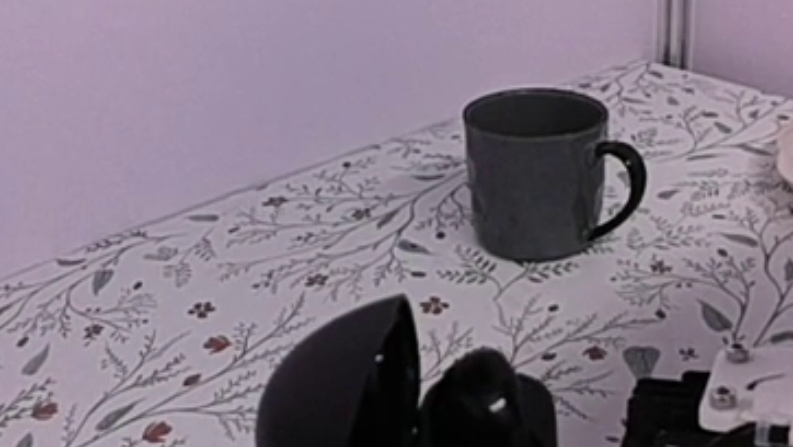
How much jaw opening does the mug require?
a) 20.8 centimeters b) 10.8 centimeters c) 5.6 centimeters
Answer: b
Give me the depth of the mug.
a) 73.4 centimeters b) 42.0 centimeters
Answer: b
